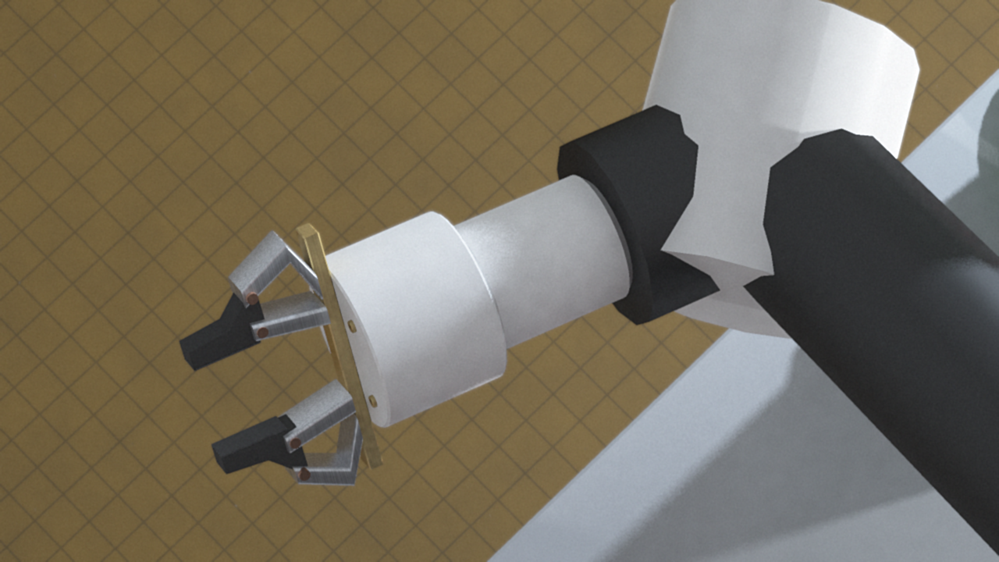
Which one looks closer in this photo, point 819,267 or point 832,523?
point 819,267

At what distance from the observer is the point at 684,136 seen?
134.6 centimetres

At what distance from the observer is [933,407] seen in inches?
49.58

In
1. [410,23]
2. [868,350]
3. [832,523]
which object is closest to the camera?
[868,350]

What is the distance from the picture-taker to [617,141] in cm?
134.6

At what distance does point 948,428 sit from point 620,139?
0.592 feet

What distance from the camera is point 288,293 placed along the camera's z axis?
8.400 ft

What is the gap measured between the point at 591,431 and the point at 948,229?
1.24 meters

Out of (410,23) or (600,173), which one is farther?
(410,23)

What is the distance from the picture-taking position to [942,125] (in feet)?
5.67

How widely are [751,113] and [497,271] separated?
113 mm

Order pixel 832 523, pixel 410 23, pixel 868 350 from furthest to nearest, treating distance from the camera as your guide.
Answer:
1. pixel 410 23
2. pixel 832 523
3. pixel 868 350

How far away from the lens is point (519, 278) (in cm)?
133.0

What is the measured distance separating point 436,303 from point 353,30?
131.5cm

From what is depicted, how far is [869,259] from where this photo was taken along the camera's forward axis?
1.29 metres

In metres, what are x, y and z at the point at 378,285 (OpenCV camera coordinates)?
(-0.045, 0.002, 1.312)

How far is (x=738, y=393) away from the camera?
169.3 centimetres

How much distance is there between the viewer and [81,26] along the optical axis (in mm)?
2611

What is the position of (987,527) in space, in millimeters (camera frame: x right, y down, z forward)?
(172, 87, 1247)

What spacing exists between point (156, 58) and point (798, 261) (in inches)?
53.17

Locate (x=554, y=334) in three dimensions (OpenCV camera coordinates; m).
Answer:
(0.040, 0.038, 2.553)

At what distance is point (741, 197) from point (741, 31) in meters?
0.07

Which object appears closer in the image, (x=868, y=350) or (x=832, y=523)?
(x=868, y=350)
